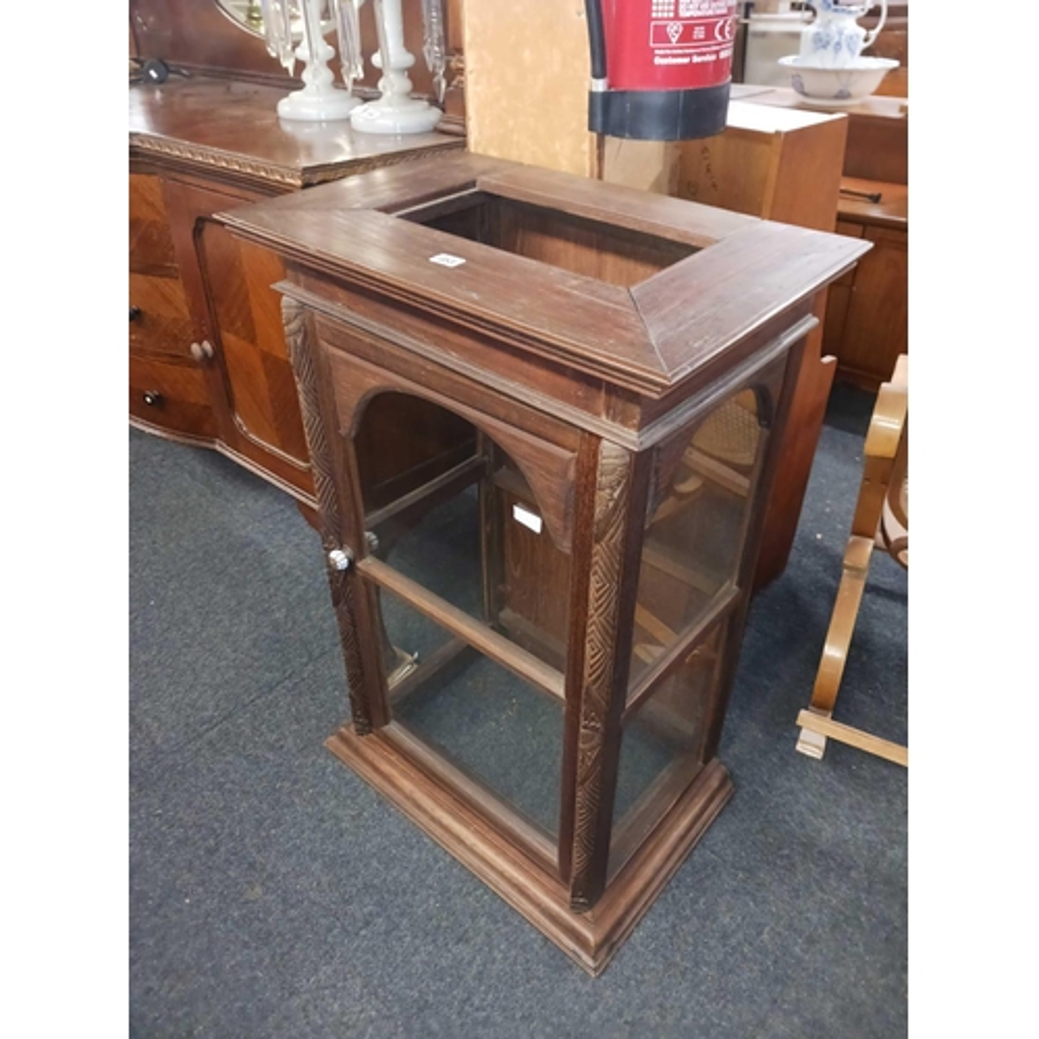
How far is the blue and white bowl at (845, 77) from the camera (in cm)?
203.7
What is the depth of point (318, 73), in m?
1.496
